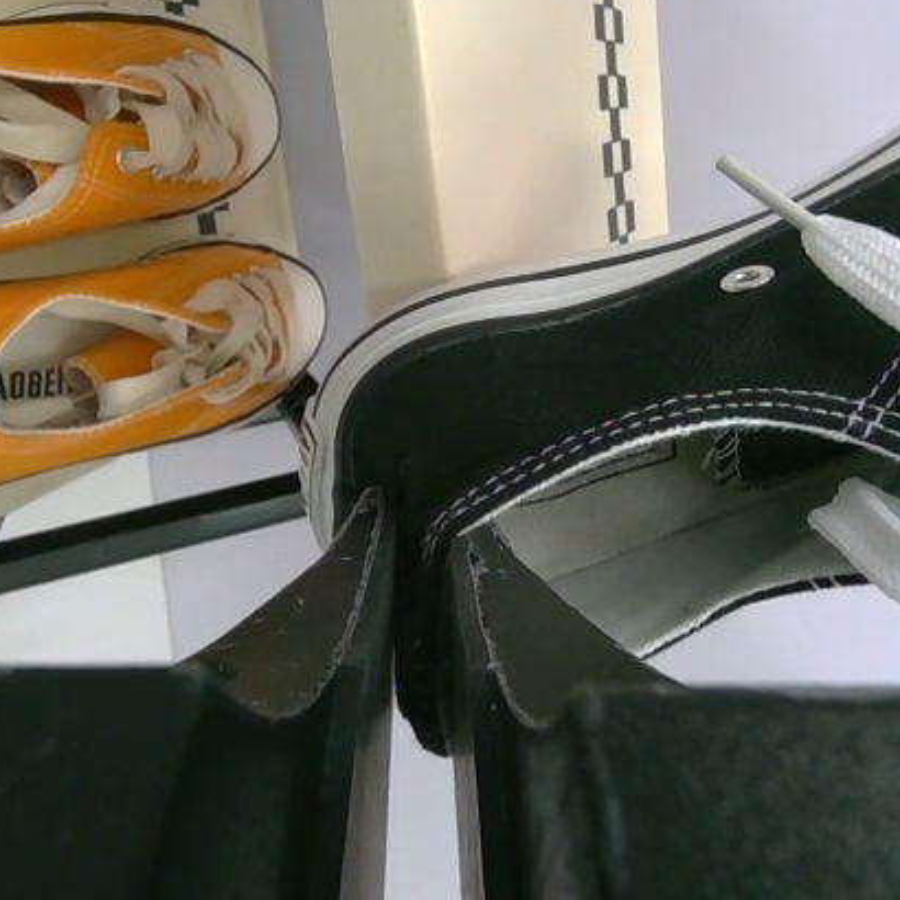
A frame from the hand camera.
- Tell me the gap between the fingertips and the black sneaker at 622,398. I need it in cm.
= 3.9
